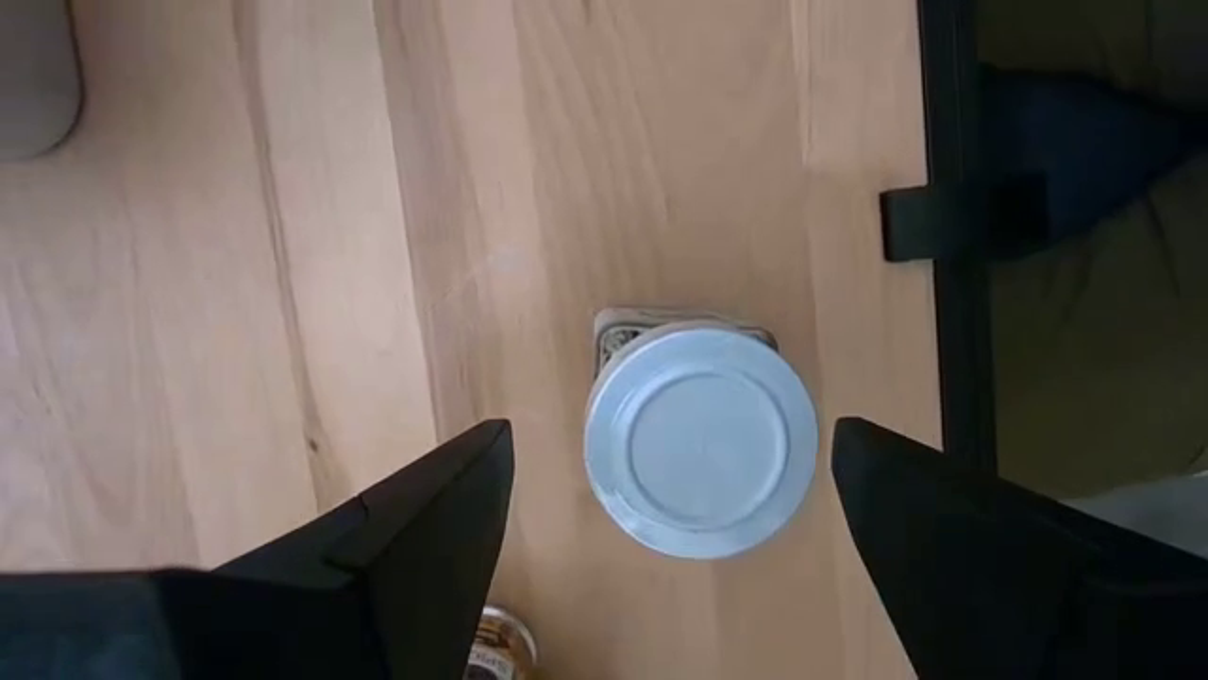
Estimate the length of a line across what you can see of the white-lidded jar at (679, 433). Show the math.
True span ≈ 4.4 cm
Endpoints: (586, 424), (819, 447)
Apparent span = √((819 - 586)² + (447 - 424)²) = 234 px
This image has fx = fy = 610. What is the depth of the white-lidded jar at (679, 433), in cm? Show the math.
Depth = focal length · true span / apparent span = 610 · 4.4 / 234 = 11.5 cm
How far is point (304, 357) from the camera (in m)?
0.214
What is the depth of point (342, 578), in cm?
5.7
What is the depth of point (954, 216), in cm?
21.2
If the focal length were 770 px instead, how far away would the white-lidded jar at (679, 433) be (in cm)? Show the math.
Depth = focal length · true span / apparent span = 770 · 4.4 / 234 = 14.5 cm
